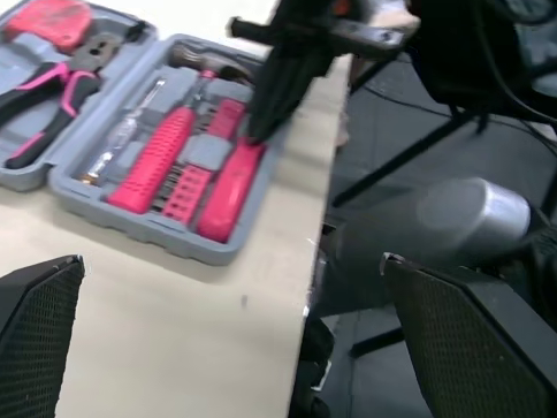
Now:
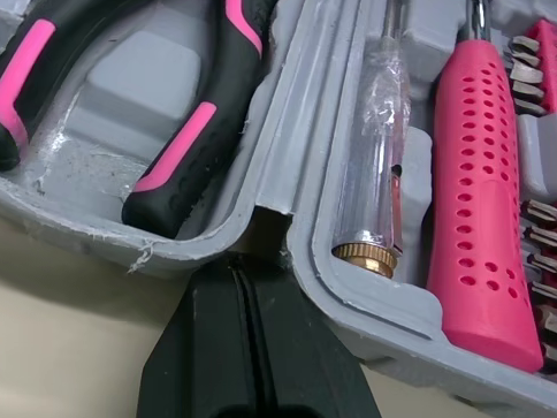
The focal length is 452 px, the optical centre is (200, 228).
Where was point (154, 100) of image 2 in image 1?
[27, 134]
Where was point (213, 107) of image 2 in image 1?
[43, 134]
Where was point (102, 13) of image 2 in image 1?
[12, 105]
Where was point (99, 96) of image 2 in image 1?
[7, 133]
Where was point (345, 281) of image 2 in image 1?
[70, 183]
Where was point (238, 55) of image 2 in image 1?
[59, 117]
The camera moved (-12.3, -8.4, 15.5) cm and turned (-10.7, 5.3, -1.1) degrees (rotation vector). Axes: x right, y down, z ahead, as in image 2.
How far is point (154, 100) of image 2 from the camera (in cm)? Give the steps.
Same point in image 1: (27, 134)
Lens distortion: small
Without the rotation = (27, 134) rotated by (10.7, -5.3, 1.1) degrees = (-33, 31)
Disparity in x = -33 - 154 = -187 px
Pixels from centre = -33 - 200 = -233 px
Depth = (focal length * move right - pixels from centre * move ahead) / disparity = (452 * (-12.3) - (-233) * 15.5) / (-187) = (-5559.6 - (-3611.5)) / (-187) = -1948.1 / (-187) = 10.4 cm
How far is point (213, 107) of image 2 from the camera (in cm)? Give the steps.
Same point in image 1: (43, 134)
Lens distortion: small
Without the rotation = (43, 134) rotated by (10.7, -5.3, 1.1) degrees = (-14, 32)
Disparity in x = -14 - 213 = -227 px
Pixels from centre = -14 - 200 = -214 px
Depth = (focal length * move right - pixels from centre * move ahead) / disparity = (452 * (-12.3) - (-214) * 15.5) / (-227) = (-5559.6 - (-3317)) / (-227) = -2242.6 / (-227) = 9.9 cm
